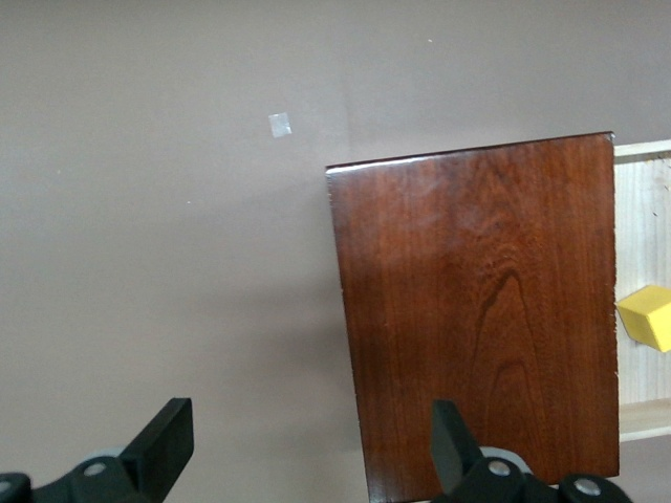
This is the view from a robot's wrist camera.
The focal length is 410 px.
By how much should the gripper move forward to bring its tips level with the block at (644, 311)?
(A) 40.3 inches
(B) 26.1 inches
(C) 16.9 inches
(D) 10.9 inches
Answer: (D) 10.9 inches
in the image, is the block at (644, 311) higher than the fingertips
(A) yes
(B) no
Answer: (A) yes
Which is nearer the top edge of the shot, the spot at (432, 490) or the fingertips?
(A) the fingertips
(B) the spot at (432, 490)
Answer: (A) the fingertips
